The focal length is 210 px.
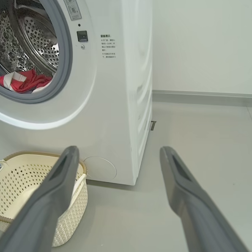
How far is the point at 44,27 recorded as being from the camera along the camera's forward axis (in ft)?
2.402

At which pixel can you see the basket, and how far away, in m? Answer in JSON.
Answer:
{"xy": [9, 192], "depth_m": 0.601}

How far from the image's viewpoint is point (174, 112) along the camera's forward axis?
109.2cm

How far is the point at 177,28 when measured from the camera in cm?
94.7

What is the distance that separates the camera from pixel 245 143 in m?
0.861

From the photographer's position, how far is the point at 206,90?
3.516ft

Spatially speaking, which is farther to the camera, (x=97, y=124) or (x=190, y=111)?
(x=190, y=111)

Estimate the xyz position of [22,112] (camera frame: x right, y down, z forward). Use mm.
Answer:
(-295, -40, 592)

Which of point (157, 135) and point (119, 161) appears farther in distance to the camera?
point (157, 135)

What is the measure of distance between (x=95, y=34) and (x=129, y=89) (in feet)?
0.429

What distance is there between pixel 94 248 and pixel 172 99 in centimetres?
91.5

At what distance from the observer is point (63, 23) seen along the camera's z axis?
17.43 inches

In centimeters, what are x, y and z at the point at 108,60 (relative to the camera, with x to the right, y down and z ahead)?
(-3.8, -13.4, 44.9)

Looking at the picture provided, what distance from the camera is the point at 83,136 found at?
57.3cm

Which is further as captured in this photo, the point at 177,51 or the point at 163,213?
the point at 177,51

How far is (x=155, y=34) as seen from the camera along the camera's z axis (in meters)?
0.975

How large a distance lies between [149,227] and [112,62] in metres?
0.433

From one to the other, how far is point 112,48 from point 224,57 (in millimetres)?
719
